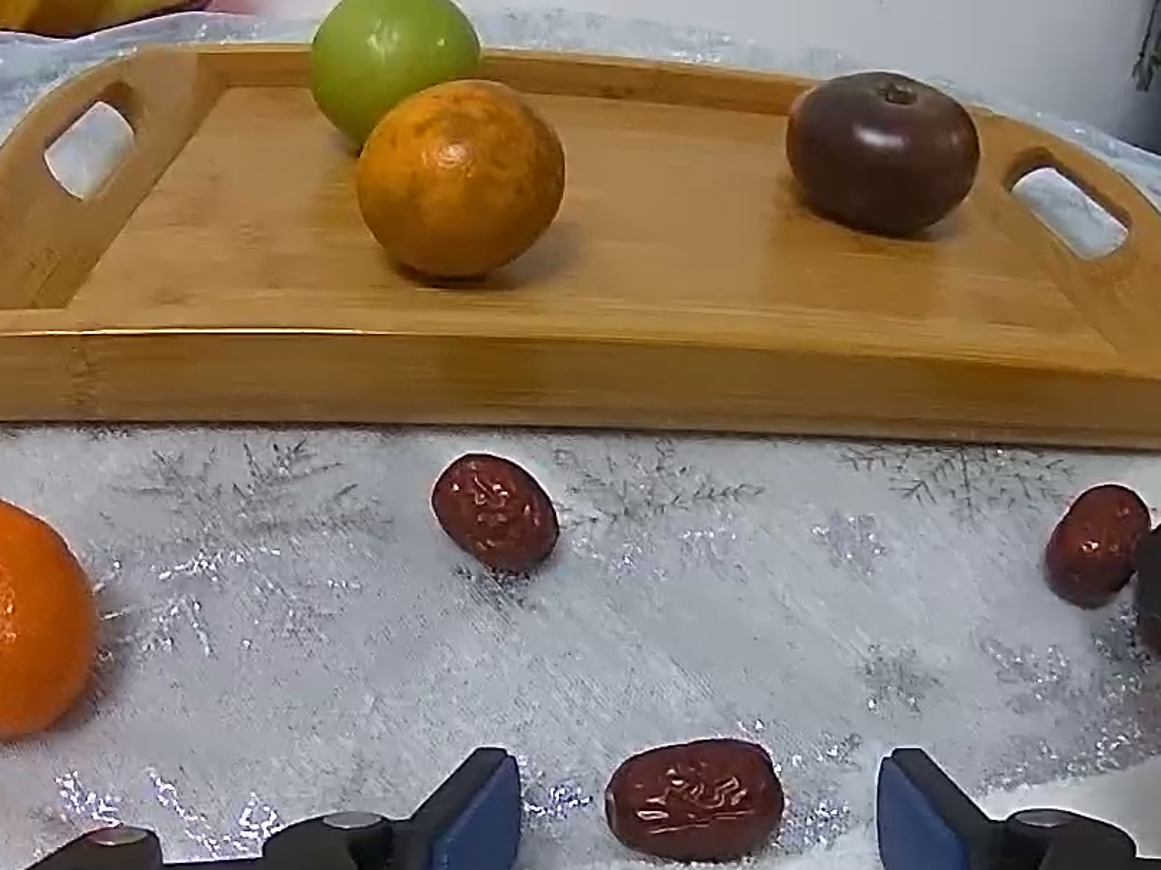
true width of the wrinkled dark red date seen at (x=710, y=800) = 19 mm
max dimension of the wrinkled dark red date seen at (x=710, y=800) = 28 mm
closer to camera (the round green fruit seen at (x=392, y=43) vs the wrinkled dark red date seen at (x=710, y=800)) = the wrinkled dark red date
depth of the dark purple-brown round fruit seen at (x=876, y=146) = 332 mm
